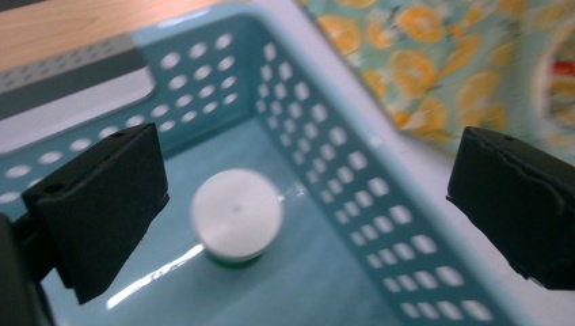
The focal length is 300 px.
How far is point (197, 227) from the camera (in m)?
0.126
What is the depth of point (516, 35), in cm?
20.6
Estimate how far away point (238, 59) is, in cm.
17.3
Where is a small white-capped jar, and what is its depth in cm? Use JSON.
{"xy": [235, 216], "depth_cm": 13.0}
